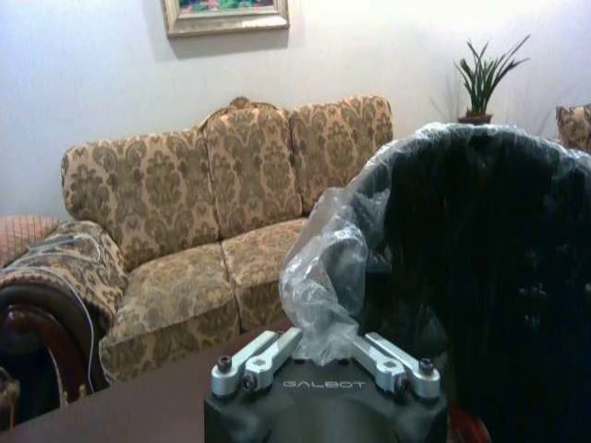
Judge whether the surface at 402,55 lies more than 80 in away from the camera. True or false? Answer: true
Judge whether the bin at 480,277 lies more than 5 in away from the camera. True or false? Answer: true
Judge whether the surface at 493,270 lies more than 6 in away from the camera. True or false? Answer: true
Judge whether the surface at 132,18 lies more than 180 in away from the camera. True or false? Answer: false
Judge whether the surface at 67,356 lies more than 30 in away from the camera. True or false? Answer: true
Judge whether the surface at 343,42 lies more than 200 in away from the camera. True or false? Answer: false
